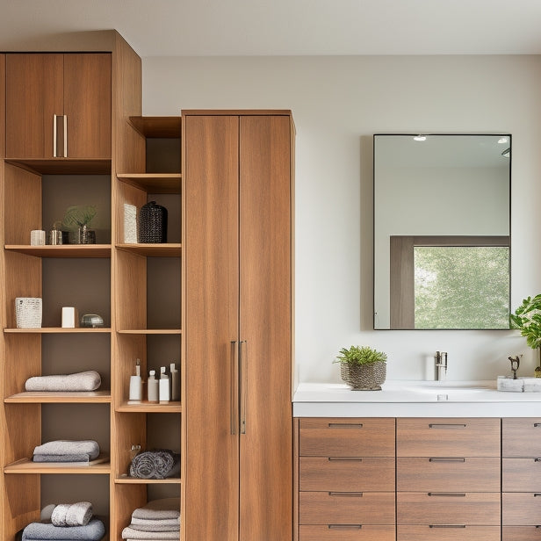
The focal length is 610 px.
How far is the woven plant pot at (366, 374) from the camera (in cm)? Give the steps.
Endpoints: (341, 375), (386, 374)
Real size ≈ 22.4 cm
Apparent size = sqrt((386 - 341)^2 + (375 - 374)^2) = 45 px
Depth = focal length * real size / apparent size = 610 * 22.4 / 45 = 303.6 cm
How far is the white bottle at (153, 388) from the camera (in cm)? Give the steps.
Endpoints: (152, 369), (152, 402)
Real size ≈ 16.8 cm
Apparent size = 402 - 369 = 33 px
Depth = focal length * real size / apparent size = 610 * 16.8 / 33 = 310.5 cm
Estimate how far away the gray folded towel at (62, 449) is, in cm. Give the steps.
Endpoints: (33, 451), (100, 451)
Real size ≈ 33.9 cm
Apparent size = 100 - 33 = 67 px
Depth = focal length * real size / apparent size = 610 * 33.9 / 67 = 308.6 cm
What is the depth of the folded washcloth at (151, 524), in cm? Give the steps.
Endpoints: (129, 525), (180, 525)
Real size ≈ 25.3 cm
Apparent size = 180 - 129 = 51 px
Depth = focal length * real size / apparent size = 610 * 25.3 / 51 = 302.6 cm
